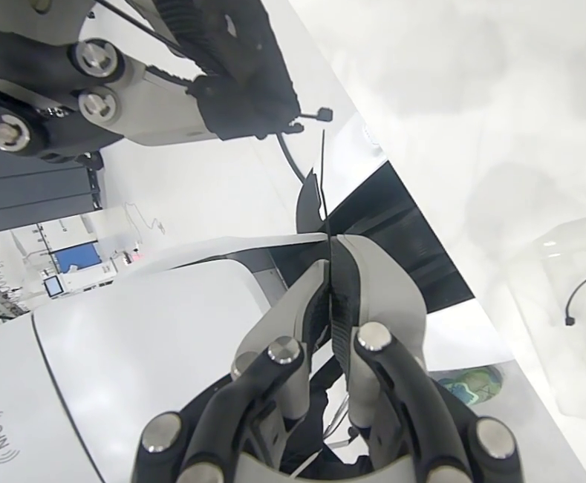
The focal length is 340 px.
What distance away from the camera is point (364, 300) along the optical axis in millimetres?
89

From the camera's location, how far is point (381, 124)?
25.6 cm

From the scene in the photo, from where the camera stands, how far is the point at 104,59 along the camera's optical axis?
0.089 m

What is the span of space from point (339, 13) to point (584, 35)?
0.554 ft

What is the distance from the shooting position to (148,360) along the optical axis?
323 millimetres

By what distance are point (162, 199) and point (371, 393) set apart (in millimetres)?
3239

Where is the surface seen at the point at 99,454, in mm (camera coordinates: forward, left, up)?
(294, 163, -183)

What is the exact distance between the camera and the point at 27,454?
0.272m

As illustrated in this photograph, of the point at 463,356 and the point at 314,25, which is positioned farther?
the point at 463,356

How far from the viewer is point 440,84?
0.211 meters

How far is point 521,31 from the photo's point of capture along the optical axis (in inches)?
6.64

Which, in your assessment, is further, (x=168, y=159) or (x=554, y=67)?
(x=168, y=159)

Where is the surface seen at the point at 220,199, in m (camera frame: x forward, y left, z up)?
(2.133, 0.433, 0.250)

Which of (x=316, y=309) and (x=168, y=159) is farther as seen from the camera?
(x=168, y=159)

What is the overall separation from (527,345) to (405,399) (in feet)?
0.664

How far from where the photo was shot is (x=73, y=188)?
4.292 metres

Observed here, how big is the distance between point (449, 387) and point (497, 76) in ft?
3.550

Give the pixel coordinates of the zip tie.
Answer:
(323,173)
